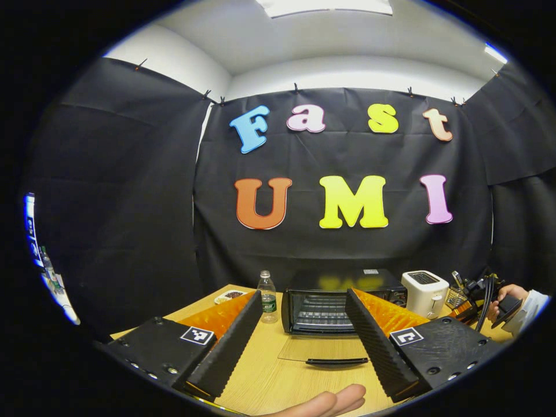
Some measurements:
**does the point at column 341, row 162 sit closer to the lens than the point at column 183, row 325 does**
no

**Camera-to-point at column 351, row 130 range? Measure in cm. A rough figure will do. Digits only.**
88

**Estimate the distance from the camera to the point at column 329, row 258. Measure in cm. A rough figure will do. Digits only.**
82

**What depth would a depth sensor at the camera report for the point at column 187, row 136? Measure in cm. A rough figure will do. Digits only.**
92

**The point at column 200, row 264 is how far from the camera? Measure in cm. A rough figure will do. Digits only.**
94

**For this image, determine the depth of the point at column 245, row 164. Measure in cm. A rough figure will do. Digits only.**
100

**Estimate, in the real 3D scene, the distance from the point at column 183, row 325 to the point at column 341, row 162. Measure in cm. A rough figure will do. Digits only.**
96

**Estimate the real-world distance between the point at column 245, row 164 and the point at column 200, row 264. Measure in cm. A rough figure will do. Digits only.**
69

